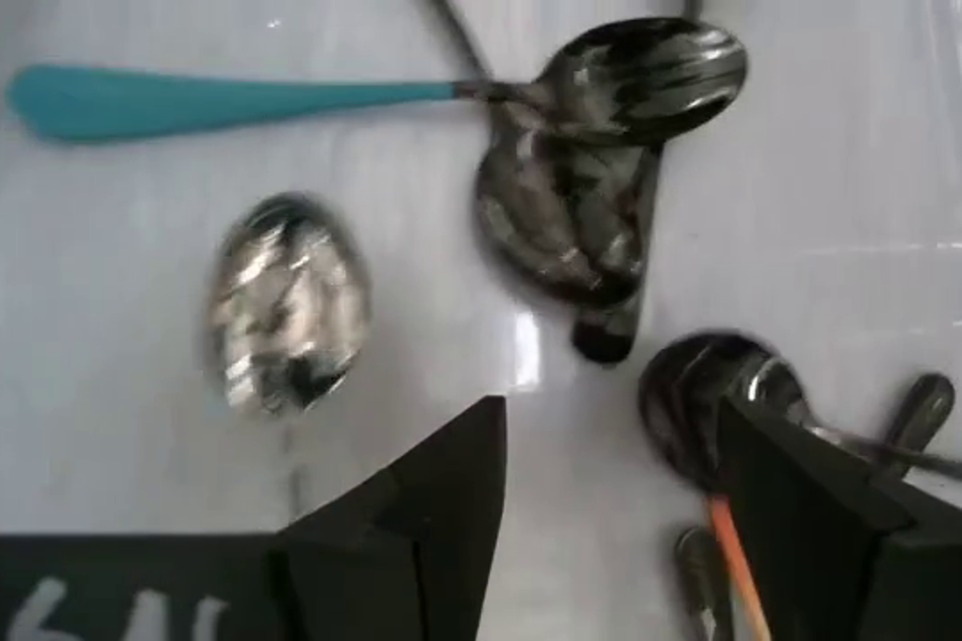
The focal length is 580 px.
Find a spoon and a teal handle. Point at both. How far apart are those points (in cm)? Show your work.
Spoon: pixel (289, 301), depth: about 14.1 cm
Teal handle: pixel (79, 104), depth: about 13.2 cm
Difference across the image: about 6.4 cm
Depth difference = 14.1 - 13.2 = 0.9 cm
Straight-line distance = sqrt(difference across the image^2 + depth difference^2) = sqrt(6.4^2 + 0.9^2) = 6.5 cm
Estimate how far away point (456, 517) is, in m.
0.072
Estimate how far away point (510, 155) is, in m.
0.147
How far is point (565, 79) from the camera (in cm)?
14.9
